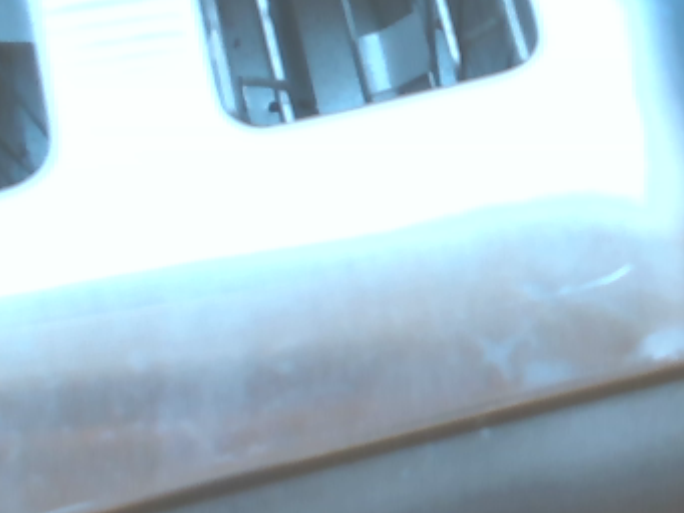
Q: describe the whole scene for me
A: it's a blurry, tilted close-up with a bluish tint. a very bright white panel with rounded openings fills the top, and dark and light strips show through the openings. below it is a hazy grey-brown surface with pale marks, then a brown edge running diagonally above a greyish area.
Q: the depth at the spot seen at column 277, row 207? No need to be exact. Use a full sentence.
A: From where the picture was taken, the spot seen at column 277, row 207 is about 135 millimetres away.
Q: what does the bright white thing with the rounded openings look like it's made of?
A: probably smooth plastic or painted metal
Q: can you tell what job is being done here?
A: no clear task is visible, just a close view of a surface and a pale object with openings.
